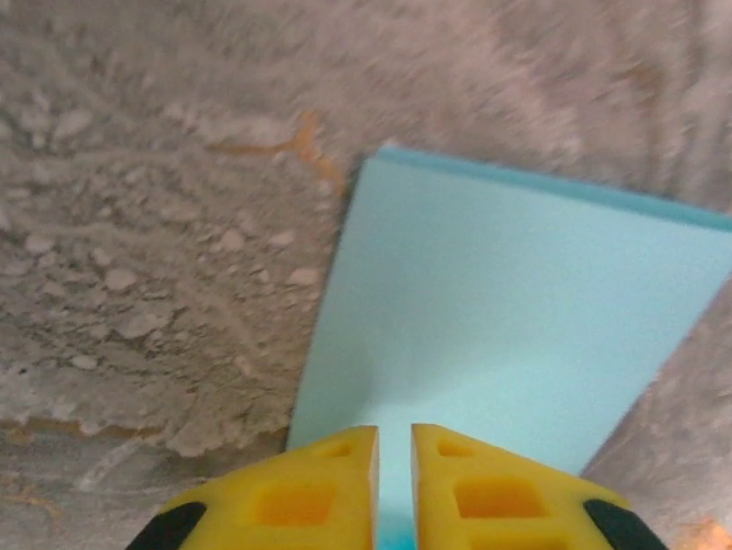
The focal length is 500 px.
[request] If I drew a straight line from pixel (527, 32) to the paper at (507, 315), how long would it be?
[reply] 51 mm.
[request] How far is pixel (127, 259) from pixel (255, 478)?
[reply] 35 mm.
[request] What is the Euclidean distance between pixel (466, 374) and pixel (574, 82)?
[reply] 59 mm.
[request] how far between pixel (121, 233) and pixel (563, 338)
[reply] 90 mm.
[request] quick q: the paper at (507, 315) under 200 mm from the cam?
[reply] Yes.
